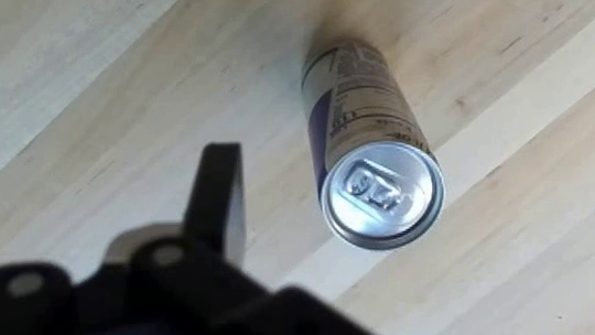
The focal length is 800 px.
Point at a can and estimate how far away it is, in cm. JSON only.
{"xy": [376, 152], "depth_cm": 32.6}
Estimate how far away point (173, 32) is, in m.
0.439
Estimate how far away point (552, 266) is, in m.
0.508
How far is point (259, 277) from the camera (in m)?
0.497
